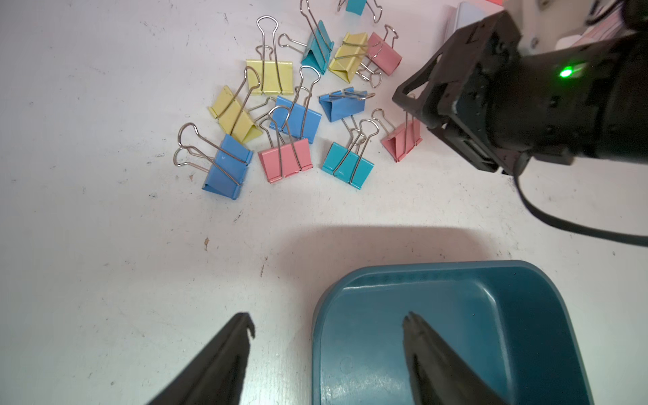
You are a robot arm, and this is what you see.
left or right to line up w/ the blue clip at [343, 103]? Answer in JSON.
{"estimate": "right"}

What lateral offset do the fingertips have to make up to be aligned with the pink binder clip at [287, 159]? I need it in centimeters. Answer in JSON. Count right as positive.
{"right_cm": -3.9}

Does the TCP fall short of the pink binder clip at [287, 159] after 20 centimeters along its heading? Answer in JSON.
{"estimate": false}

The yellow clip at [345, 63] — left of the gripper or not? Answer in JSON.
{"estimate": false}

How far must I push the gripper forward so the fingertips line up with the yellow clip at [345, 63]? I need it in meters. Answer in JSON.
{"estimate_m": 0.264}

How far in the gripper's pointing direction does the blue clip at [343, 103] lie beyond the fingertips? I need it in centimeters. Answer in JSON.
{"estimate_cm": 22.5}

